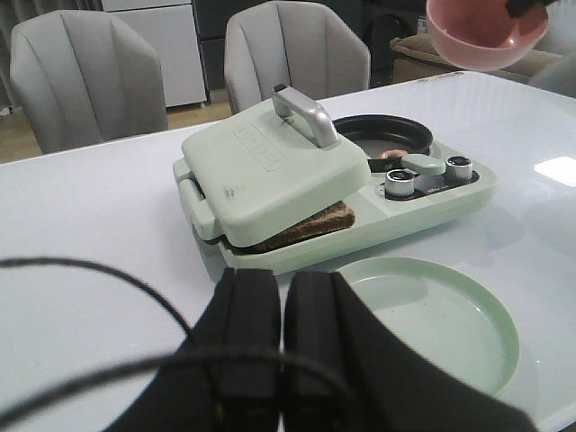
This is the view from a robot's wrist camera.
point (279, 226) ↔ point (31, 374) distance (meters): 0.260
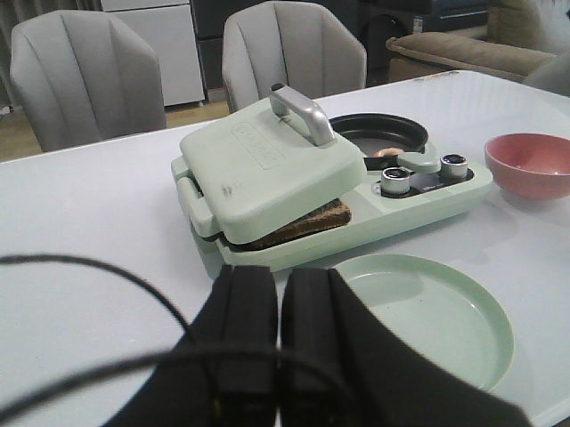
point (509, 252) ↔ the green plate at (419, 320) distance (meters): 0.167
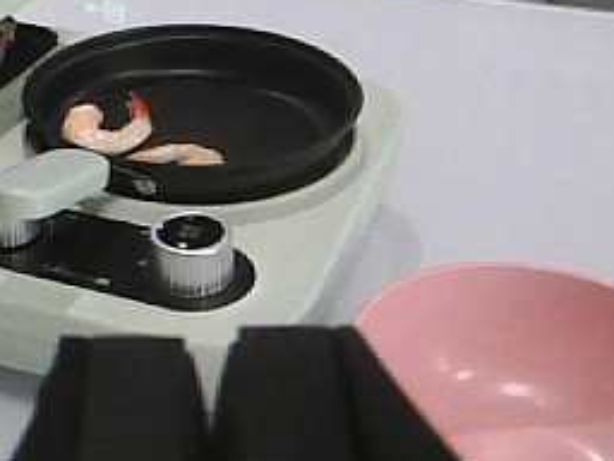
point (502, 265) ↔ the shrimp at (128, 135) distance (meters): 0.185
